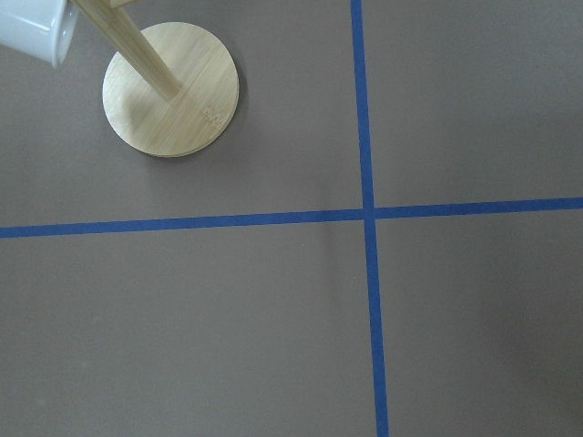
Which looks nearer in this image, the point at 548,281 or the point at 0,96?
the point at 548,281

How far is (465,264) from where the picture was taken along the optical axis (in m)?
0.370

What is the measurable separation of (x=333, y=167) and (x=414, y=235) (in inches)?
3.68

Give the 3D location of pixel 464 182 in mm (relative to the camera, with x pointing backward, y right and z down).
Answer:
(-377, 152, -32)

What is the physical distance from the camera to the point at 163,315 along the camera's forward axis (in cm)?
38.4

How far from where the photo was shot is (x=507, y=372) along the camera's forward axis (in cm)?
35.9

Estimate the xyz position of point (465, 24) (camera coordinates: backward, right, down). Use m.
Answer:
(-0.391, 0.159, -0.178)

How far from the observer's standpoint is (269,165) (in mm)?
391

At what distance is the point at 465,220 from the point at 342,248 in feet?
0.361

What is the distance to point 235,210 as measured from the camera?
389mm

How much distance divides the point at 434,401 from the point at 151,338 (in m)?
0.253

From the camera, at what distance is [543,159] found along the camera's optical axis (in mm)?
374

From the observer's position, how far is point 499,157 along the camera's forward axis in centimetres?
37.7

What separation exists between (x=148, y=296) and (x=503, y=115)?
1.174ft

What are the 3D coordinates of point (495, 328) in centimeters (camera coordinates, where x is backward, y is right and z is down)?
(-36.3, 17.4, 9.4)

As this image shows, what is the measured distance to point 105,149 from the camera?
40.4cm

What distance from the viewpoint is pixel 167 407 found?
376 mm

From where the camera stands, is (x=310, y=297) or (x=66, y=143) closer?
(x=310, y=297)

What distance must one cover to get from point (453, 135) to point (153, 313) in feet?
1.026

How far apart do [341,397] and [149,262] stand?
209 mm
